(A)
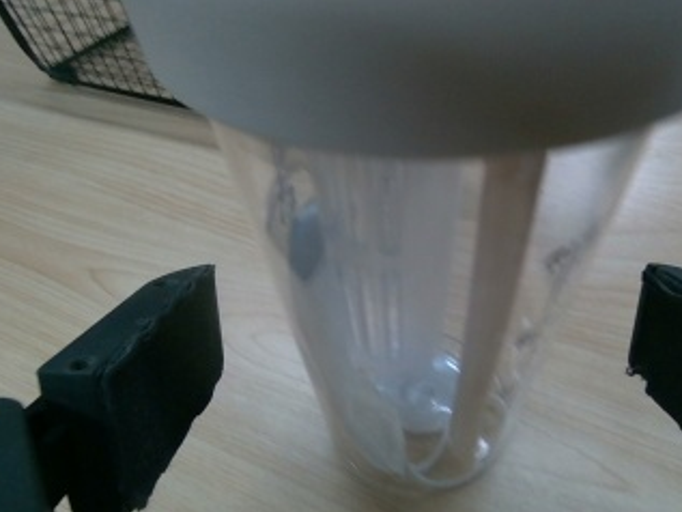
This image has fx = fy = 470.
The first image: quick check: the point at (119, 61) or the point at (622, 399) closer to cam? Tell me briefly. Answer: The point at (622, 399) is closest.
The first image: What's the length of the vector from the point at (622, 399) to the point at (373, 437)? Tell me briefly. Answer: About 9.9 cm.
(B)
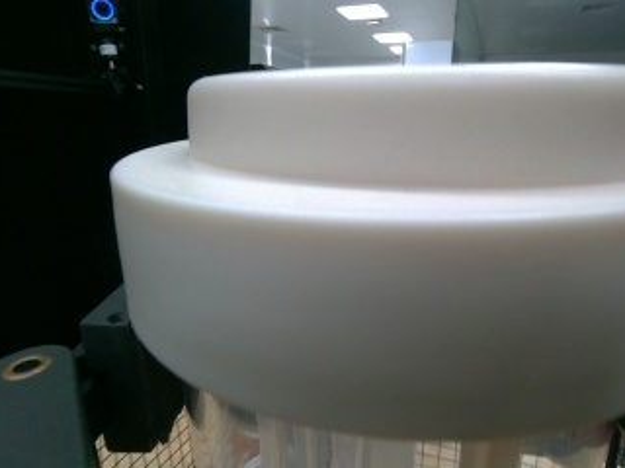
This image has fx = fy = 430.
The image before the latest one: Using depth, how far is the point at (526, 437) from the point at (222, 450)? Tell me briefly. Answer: I'd say 11.3 cm.
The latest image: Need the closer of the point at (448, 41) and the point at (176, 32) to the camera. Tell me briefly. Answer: Should be the point at (176, 32).
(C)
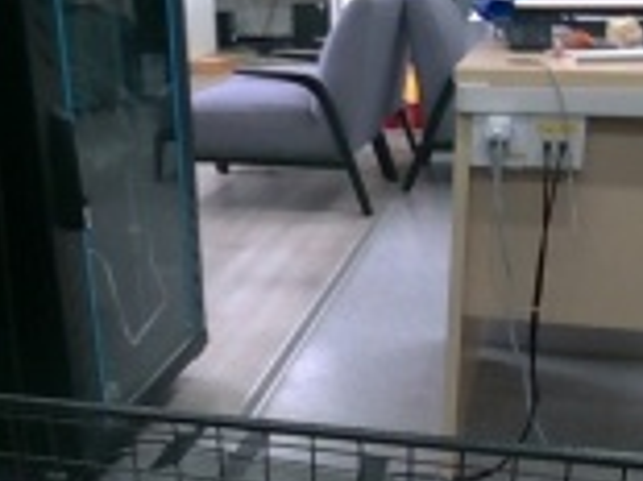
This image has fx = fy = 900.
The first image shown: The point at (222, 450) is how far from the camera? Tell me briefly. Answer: The point at (222, 450) sits about 17.8 cm away.
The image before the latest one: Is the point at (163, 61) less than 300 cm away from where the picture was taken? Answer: Yes
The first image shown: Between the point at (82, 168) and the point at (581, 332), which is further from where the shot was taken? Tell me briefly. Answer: It would be the point at (82, 168).
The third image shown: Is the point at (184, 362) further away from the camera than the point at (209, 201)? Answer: No
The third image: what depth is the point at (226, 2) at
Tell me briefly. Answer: It's about 514.8 cm away.
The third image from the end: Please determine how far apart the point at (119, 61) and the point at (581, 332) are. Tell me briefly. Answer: My estimate is 39.7 cm.
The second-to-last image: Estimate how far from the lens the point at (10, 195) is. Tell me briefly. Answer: It's about 112.4 cm away.
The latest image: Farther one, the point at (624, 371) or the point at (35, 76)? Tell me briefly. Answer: The farther one is the point at (624, 371).
